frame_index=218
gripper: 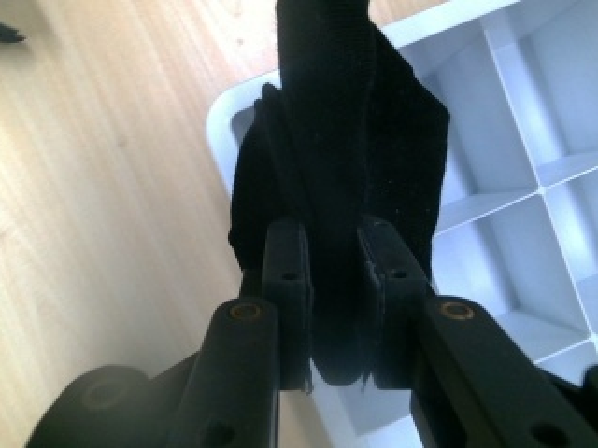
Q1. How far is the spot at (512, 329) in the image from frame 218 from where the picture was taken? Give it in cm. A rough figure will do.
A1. 22

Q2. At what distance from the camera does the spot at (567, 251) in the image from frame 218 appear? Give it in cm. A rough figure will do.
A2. 24

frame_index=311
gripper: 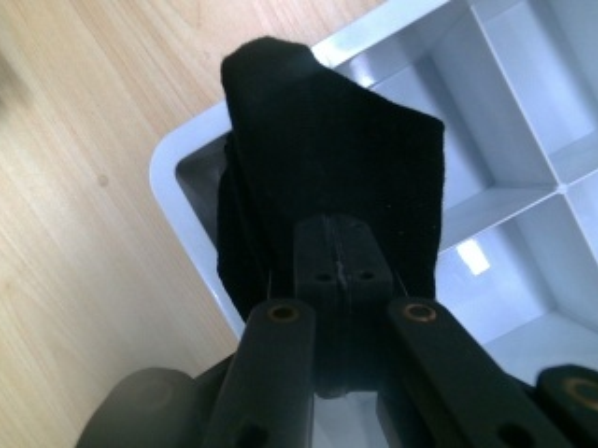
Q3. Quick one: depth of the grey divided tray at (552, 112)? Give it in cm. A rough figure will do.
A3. 20

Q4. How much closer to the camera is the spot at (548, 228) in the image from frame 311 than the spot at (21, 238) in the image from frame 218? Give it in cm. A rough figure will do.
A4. 4

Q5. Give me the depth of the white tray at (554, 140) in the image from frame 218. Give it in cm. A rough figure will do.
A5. 23

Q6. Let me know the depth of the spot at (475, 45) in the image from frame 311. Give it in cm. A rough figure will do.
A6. 15

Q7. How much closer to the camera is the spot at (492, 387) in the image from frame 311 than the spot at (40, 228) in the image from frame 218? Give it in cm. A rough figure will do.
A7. 17

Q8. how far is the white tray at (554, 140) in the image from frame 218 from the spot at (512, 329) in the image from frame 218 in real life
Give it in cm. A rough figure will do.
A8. 11

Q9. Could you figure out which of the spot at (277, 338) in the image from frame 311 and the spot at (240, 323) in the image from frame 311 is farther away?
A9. spot at (240, 323) in the image from frame 311

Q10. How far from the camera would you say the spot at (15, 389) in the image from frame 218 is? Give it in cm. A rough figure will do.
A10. 22

